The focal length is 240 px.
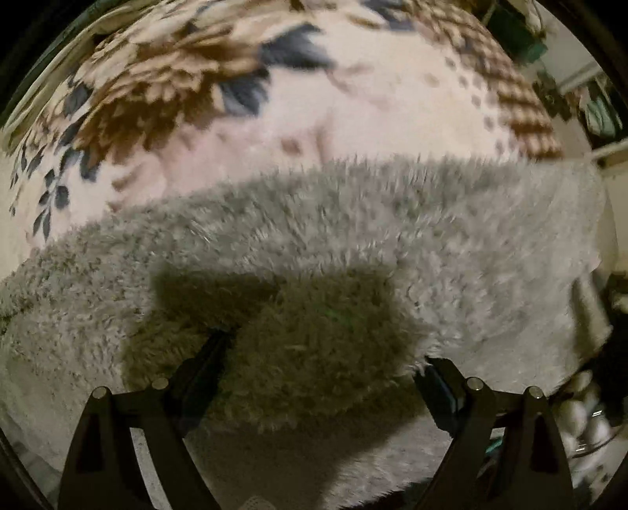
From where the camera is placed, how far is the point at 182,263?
0.381 feet

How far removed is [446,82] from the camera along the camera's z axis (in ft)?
0.360

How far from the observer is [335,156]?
0.371 feet

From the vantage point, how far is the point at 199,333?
113mm

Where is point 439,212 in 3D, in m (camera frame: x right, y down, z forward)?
(0.067, -0.029, 0.116)

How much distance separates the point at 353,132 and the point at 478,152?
0.084 meters

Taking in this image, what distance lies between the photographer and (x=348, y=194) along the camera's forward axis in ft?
0.379

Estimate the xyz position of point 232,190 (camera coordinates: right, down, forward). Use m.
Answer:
(-0.042, -0.038, 0.112)

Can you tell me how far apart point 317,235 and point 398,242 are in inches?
1.62

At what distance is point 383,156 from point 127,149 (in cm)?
15.5

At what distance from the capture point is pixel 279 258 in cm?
11.6

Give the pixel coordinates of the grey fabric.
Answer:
[314, 353]

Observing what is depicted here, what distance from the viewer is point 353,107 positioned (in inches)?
4.33

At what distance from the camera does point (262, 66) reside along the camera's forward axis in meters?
0.106

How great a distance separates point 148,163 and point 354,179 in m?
0.118
